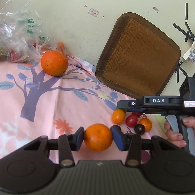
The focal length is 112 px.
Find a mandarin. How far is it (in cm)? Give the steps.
Pixel: (98, 137)
Edges: (84, 137), (112, 137)
Apparent span = 112 − 84 = 28 px
Real span ≈ 3.5 cm
Depth = focal length × real span ÷ apparent span = 112 × 3.5 ÷ 28 = 14.0 cm
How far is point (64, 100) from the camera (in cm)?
21.8
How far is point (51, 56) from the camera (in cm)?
23.2
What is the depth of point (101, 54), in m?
0.416
